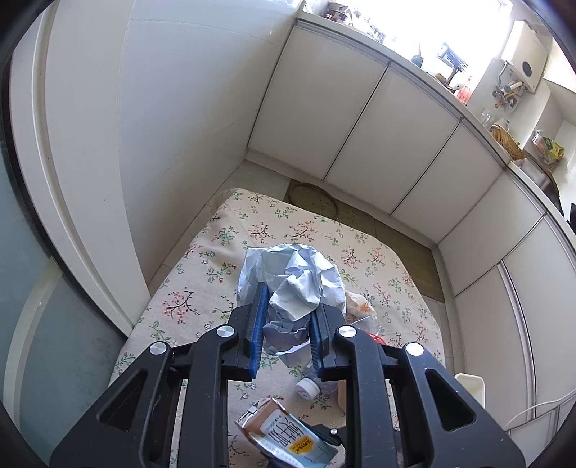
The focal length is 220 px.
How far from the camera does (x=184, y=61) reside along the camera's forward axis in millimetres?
255

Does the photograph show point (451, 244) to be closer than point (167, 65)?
No

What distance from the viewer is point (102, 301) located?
0.15m

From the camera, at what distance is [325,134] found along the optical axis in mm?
870

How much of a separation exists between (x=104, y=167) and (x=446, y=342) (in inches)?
48.01

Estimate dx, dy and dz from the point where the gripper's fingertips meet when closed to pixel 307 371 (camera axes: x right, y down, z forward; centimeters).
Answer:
(2.9, 16.5, 15.3)

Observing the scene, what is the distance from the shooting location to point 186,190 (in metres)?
0.56

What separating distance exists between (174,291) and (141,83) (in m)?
0.31

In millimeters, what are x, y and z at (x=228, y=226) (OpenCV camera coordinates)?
(-112, -18, 408)

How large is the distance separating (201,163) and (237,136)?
0.27m

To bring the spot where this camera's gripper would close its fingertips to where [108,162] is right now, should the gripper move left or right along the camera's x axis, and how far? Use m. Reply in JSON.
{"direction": "left", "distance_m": 0.125}

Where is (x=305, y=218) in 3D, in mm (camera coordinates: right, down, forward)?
(38, -38, 491)

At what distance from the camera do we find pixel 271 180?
1.03 m

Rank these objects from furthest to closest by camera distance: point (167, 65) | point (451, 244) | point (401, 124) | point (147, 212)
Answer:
point (451, 244)
point (401, 124)
point (147, 212)
point (167, 65)

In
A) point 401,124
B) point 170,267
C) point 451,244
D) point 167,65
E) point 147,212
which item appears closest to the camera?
point 167,65

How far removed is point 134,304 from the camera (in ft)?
0.75

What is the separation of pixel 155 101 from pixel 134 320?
1.075ft

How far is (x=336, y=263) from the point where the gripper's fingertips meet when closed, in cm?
32.7

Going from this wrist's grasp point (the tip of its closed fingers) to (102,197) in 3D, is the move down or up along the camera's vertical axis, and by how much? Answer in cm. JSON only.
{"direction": "up", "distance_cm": 6.3}

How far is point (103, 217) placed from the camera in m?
0.13

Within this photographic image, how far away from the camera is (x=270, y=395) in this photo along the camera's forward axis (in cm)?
24.6

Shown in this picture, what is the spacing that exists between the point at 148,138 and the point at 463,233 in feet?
4.45

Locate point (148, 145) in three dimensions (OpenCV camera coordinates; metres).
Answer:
(-0.237, -0.153, 0.302)

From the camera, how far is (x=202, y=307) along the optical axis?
297mm

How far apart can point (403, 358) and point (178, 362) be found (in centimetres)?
7.8

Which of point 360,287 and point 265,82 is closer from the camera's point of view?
point 360,287
